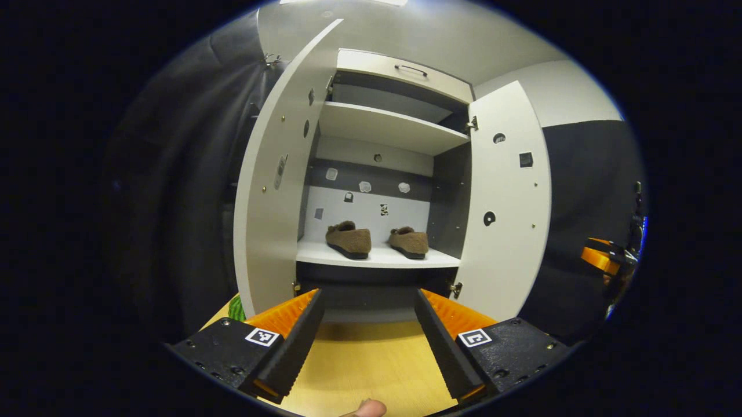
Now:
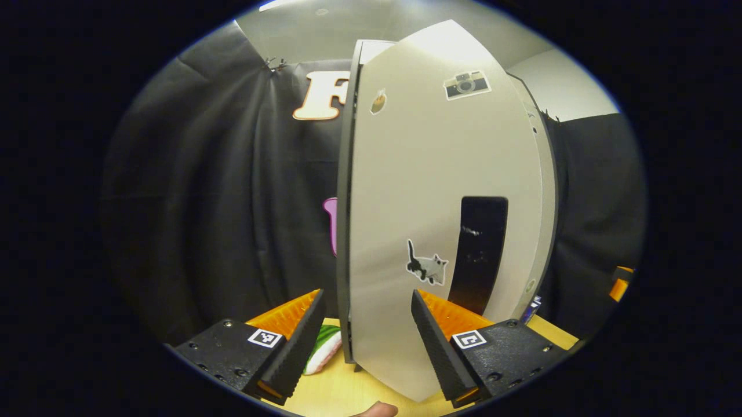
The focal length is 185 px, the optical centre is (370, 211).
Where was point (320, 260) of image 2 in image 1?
hidden
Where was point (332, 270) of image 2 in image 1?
hidden
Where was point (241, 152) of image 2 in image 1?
[227, 127]
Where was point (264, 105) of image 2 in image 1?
[254, 92]
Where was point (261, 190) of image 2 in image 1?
[236, 161]
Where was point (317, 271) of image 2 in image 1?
hidden
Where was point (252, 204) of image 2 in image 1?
[226, 171]
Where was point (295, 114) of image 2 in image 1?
hidden
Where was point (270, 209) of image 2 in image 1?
hidden
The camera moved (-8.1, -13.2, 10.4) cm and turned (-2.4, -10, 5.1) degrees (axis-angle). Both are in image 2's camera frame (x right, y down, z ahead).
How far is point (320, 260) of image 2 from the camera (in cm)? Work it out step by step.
Same point in image 1: hidden, so can't triangulate
Depth by eye ~ 67.5 cm
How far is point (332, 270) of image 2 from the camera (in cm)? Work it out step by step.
Same point in image 1: hidden, so can't triangulate
Depth by eye ~ 68.4 cm
